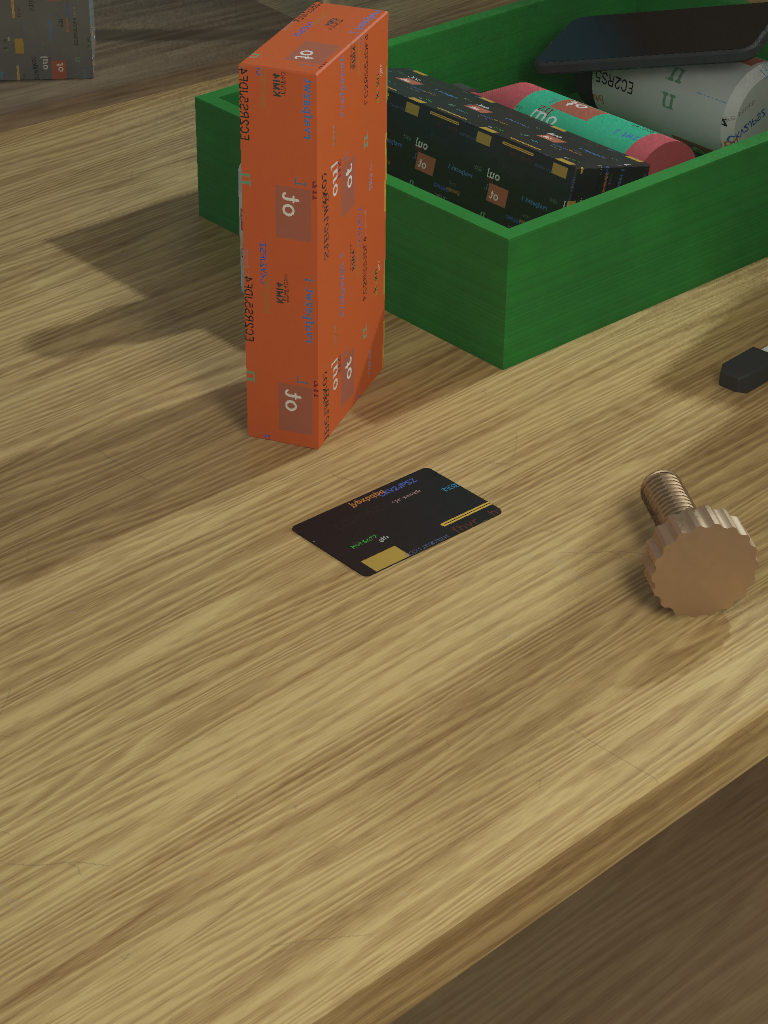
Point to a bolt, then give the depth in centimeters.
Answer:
(694, 550), 92.7 centimeters

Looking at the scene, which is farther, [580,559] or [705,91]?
[705,91]

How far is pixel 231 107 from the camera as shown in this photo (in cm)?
125.0

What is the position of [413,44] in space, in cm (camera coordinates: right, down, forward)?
(1.8, -29.1, 135.3)

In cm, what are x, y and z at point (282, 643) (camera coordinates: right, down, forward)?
(-4.3, 5.6, 92.7)

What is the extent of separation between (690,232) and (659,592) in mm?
330

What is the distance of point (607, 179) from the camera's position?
117.4 centimetres

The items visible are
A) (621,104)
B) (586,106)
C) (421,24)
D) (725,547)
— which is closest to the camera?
(725,547)

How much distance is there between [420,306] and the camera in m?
1.173

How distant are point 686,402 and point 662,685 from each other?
9.74 inches

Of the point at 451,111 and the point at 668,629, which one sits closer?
the point at 668,629

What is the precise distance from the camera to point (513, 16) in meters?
1.404

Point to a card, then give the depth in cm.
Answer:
(396, 521), 101.0 cm

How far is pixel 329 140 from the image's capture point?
996 millimetres

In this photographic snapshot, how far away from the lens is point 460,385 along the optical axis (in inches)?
44.29

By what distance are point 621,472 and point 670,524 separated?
123 millimetres

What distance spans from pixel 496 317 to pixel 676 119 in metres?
0.299

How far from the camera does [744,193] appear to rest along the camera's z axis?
4.008 ft

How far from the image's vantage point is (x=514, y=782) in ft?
2.784
